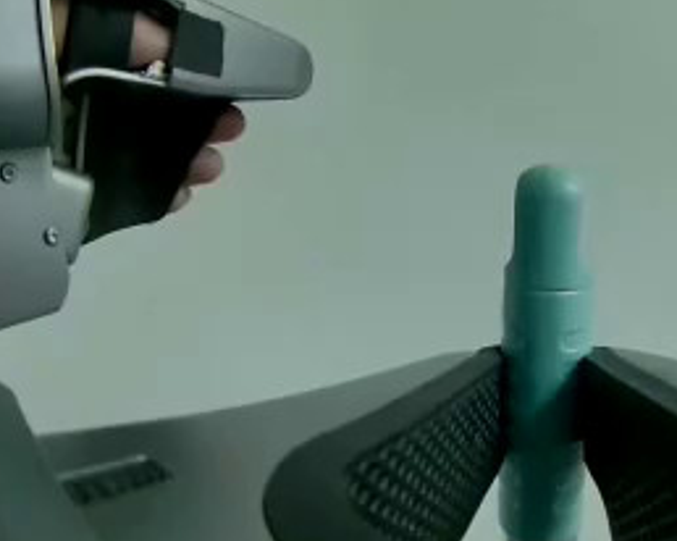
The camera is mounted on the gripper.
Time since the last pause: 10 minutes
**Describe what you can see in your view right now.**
Two dark, textured gripper jaws hold an upright teal, marker-like object on the right. At the upper left, a person's fingers show behind a grey device with black parts. The background is a plain, pale grey-green.

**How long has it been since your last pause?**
It has been 10 minutes since the last pause.

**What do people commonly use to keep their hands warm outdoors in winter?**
Gloves or mittens

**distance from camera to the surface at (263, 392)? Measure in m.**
0.454 meters

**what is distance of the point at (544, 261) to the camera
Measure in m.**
0.089 meters

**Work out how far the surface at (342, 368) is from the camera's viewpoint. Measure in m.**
0.405 meters

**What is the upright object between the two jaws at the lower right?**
A teal marker or pen-like tube

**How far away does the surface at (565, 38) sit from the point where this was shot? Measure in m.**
0.245 meters

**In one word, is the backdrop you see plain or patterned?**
Plain

